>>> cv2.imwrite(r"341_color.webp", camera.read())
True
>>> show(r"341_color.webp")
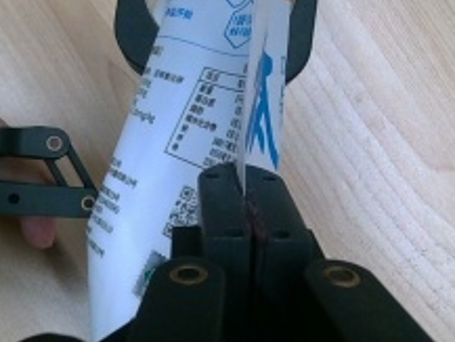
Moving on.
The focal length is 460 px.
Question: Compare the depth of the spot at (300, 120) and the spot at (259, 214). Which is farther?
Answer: spot at (300, 120)

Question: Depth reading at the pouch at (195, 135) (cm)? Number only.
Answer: 12.4

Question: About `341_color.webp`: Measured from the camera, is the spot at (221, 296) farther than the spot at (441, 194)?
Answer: no

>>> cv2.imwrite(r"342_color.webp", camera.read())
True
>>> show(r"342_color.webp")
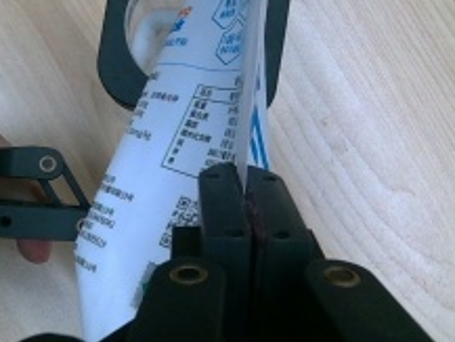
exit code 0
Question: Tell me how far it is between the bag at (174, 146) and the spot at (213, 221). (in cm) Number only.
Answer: 4.4

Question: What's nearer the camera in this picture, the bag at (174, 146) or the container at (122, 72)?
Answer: bag

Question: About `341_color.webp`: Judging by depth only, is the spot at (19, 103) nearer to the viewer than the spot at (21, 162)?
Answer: no

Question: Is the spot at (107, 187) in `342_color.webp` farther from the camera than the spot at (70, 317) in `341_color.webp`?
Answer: no

